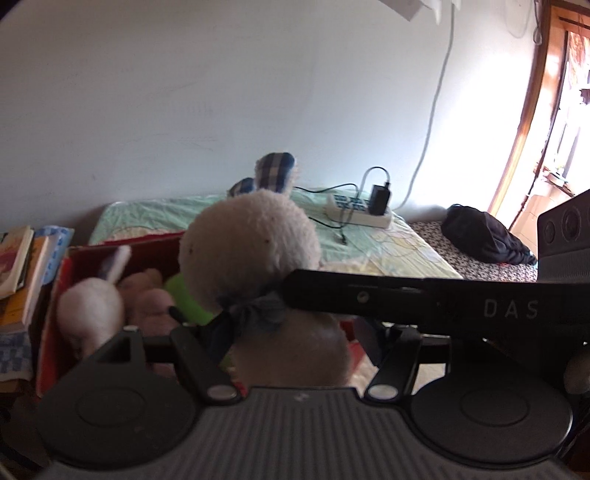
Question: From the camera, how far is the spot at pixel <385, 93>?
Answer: about 67.1 cm

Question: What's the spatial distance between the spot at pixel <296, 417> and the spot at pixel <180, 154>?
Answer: about 64.5 cm

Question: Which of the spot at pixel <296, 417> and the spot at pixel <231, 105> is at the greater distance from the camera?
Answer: the spot at pixel <231, 105>

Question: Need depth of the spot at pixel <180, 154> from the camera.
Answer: about 57.1 cm

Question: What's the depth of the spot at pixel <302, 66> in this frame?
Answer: about 55.4 cm

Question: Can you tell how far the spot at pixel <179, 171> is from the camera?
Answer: about 59.3 cm

